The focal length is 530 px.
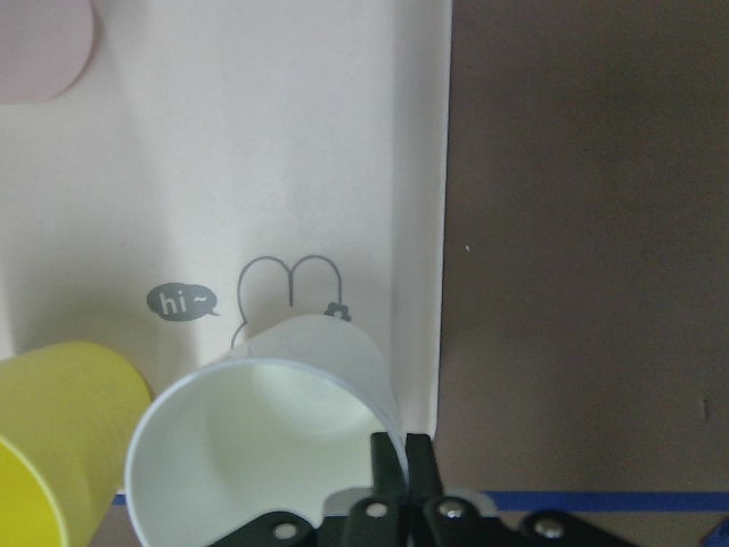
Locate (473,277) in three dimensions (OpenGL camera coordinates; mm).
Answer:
(42, -2, -214)

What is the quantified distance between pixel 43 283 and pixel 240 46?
0.125 meters

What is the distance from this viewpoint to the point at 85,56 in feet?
0.627

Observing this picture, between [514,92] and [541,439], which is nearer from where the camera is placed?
[514,92]

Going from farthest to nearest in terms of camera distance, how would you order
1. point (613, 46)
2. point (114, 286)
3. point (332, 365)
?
point (114, 286) > point (613, 46) > point (332, 365)

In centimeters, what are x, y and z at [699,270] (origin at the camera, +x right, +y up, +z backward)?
(13.3, 0.1, -21.2)

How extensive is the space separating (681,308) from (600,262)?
0.130ft

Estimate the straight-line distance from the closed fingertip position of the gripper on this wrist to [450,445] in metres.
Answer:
0.076

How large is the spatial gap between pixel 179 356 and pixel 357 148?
11.3 cm

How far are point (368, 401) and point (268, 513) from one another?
4.3cm

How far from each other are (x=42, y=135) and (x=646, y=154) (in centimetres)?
23.2

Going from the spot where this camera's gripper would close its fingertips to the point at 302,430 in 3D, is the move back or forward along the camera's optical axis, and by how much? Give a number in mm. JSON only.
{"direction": "forward", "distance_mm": 56}

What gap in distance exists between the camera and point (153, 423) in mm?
157

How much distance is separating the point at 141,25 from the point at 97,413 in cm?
14.1

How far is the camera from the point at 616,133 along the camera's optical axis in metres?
0.201

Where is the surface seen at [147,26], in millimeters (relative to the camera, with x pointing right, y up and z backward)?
(-81, 90, -193)

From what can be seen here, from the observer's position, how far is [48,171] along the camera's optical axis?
205 mm

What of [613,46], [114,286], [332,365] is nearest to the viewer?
[332,365]

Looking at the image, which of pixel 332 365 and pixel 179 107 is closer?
pixel 332 365

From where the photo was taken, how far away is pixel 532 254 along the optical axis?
21.2 cm

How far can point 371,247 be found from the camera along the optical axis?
210 mm

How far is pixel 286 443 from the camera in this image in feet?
0.691

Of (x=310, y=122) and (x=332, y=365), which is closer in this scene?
(x=332, y=365)

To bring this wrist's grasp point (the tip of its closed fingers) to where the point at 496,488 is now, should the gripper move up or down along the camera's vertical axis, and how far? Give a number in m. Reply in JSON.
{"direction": "down", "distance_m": 0.038}

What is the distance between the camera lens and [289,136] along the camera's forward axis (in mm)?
201

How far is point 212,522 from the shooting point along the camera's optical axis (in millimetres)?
175

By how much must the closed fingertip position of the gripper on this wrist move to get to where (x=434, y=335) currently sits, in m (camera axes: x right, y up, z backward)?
(0.015, 0.033, -0.057)
